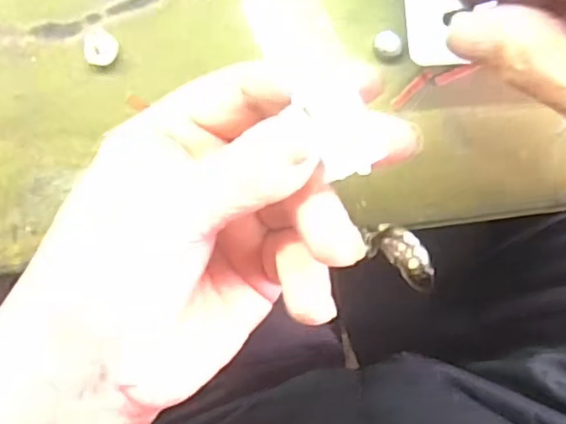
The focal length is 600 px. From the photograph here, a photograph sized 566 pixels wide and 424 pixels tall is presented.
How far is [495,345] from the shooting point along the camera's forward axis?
1.244 feet

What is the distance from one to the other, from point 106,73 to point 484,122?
14.9cm

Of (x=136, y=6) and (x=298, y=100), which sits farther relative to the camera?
(x=136, y=6)

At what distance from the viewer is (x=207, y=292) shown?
0.660 feet

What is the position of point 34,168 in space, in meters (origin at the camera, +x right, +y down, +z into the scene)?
(-0.091, -0.016, 0.237)

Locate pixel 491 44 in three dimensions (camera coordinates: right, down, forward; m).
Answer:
(0.060, -0.048, 0.169)

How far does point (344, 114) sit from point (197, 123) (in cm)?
4.8

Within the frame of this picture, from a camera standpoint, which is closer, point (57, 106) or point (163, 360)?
point (163, 360)

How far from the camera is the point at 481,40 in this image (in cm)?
17.1

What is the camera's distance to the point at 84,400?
18.4 cm

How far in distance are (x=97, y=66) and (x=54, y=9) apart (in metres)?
0.027

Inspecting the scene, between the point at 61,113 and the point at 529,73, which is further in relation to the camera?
the point at 61,113

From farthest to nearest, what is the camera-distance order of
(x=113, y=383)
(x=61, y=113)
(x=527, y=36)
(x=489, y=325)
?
(x=489, y=325) → (x=61, y=113) → (x=113, y=383) → (x=527, y=36)

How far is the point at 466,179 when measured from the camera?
23.7 cm

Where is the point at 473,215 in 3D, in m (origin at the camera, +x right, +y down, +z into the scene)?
(0.078, 0.001, 0.240)

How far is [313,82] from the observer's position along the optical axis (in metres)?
0.172

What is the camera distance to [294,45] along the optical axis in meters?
0.172

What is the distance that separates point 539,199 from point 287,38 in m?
0.133

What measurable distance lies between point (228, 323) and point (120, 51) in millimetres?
114

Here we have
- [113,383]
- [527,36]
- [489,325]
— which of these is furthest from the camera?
[489,325]

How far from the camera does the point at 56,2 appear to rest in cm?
24.2

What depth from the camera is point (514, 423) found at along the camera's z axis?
332 mm

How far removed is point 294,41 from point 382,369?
22.4cm
